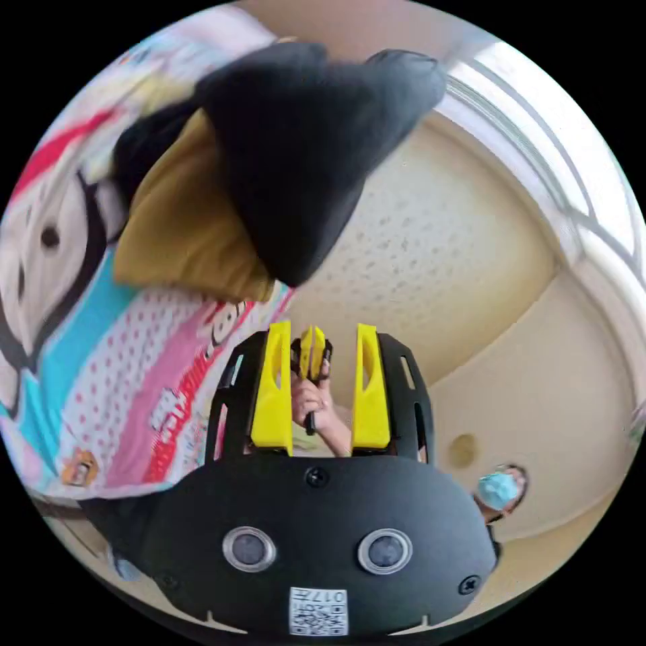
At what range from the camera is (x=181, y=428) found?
0.172 m

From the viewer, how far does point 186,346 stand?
0.576 feet
